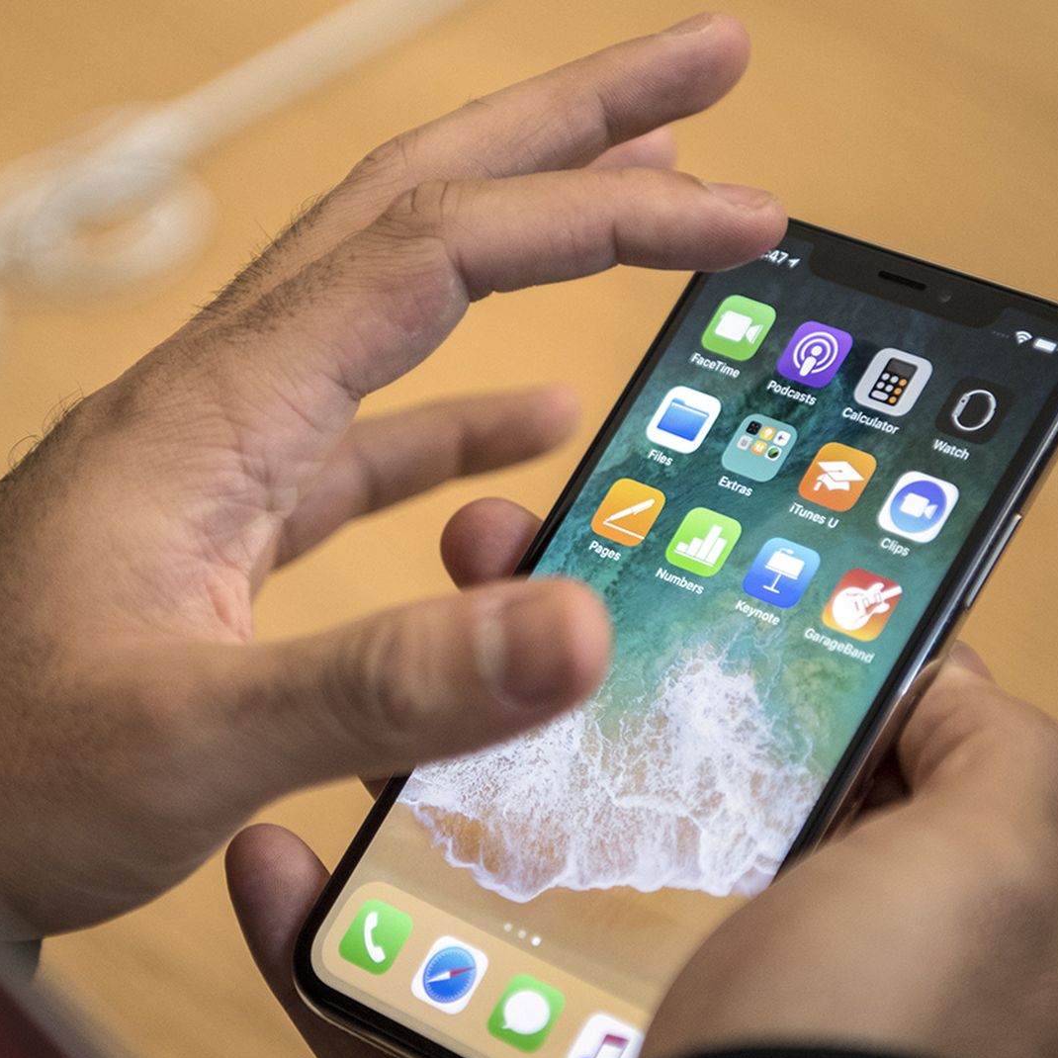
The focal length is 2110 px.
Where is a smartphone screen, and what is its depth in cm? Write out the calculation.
Position in the image: (719, 658)
Edge pixels: (430, 1052), (970, 278)
Size in pixels = sqrt((970 - 430)**2 + (1052 - 278)**2) = 944 px
True size ~ 13.2 cm
Depth = focal length * true size / size in pixels = 2110 * 13.2 / 944 = 29.5 cm
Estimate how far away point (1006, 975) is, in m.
0.254
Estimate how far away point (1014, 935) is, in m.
0.254
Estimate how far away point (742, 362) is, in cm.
30.9
